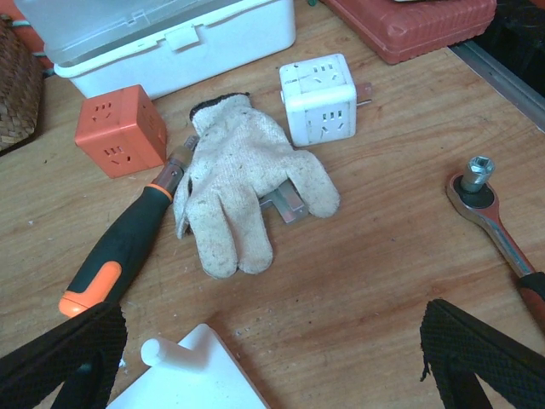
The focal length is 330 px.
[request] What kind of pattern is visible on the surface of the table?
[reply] The table surface has a wood-grain pattern.
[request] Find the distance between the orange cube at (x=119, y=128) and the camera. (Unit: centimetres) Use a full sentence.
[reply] The orange cube at (x=119, y=128) appears at a camera distance of 28.5 cm.
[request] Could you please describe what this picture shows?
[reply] The picture shows a wooden tabletop holding a pale work glove, an orange cube and a white cube with power sockets, a tool with a dark green and orange handle, a ratchet wrench, a white board with a peg and some storage cases, with two dark gripper fingers in the foreground.
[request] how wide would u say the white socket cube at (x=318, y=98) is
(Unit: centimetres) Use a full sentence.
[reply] The real width of the white socket cube at (x=318, y=98) is roughly 5.7 cm.
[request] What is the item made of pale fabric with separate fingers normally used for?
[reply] Protecting a hand during work
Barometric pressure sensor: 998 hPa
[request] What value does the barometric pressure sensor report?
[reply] The barometric pressure sensor reports 998 hPa.
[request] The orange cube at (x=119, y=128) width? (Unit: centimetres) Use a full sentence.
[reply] To grasp the orange cube at (x=119, y=128), the gripper must open about 8.8 cm.
